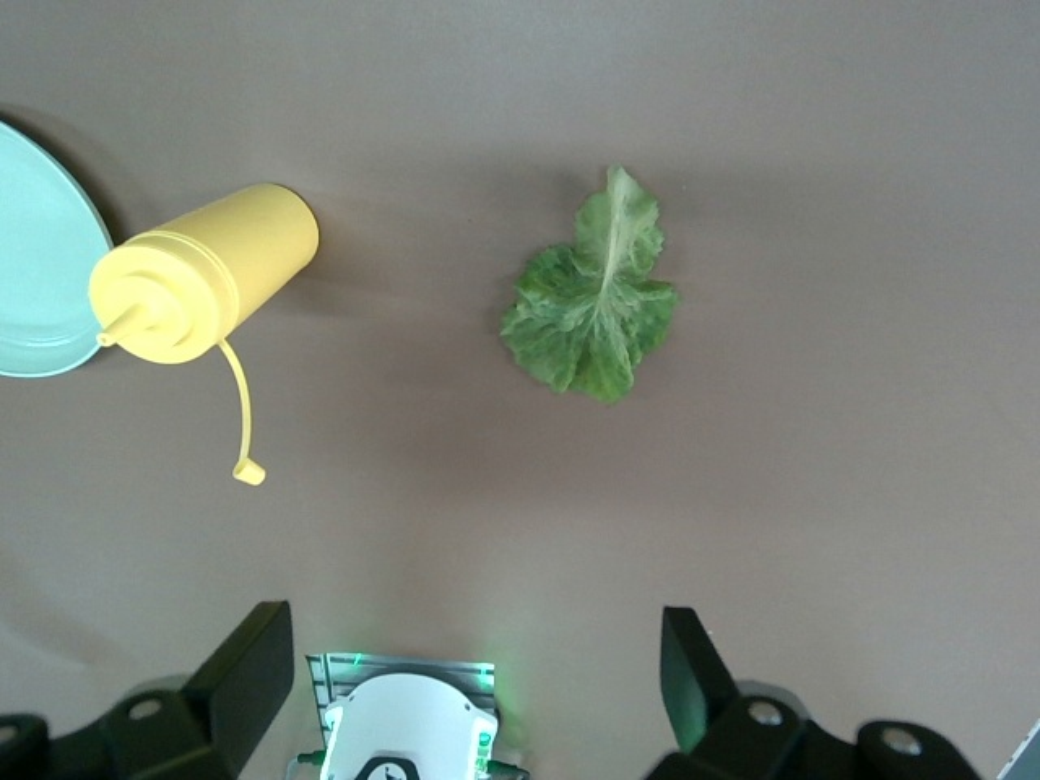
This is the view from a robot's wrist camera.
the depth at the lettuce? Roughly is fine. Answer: 45 centimetres
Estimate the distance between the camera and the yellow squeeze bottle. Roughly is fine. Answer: 29 centimetres
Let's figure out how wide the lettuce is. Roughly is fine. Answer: 11 centimetres
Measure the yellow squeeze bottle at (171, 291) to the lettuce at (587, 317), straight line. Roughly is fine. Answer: 26 centimetres
